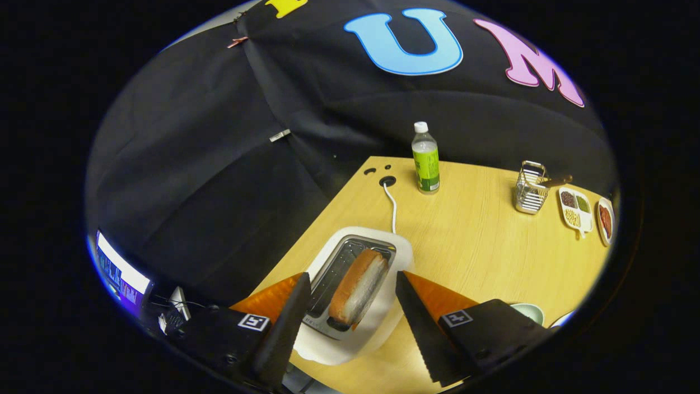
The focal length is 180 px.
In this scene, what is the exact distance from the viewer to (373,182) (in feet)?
1.874

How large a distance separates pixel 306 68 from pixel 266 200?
65.6cm

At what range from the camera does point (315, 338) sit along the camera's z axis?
0.427ft

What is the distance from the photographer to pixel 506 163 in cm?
41.7

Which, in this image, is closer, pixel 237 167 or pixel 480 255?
pixel 480 255

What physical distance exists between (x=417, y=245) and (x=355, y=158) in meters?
0.545

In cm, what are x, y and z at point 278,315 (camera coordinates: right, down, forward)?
(-4.0, 7.4, 7.6)

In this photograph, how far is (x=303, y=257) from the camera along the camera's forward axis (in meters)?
0.416

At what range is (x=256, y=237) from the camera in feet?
2.347

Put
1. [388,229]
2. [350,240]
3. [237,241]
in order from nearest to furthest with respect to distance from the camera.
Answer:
[350,240]
[388,229]
[237,241]

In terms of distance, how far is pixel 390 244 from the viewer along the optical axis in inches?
7.89

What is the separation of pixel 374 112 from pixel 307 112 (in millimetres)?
312

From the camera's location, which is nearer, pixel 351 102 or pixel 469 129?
pixel 469 129

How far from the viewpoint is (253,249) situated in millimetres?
701

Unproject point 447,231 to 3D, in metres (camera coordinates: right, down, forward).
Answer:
(0.207, 0.083, 0.344)

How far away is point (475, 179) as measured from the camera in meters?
0.426

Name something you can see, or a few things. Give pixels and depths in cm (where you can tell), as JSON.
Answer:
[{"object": "wire basket", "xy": [531, 188]}, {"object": "white toaster", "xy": [377, 325], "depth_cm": 12.8}, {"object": "white cable", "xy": [394, 221]}, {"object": "green-labelled bottle", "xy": [426, 160], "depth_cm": 39.0}, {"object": "wooden table", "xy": [472, 241], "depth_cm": 30.2}]

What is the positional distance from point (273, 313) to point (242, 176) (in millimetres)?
722
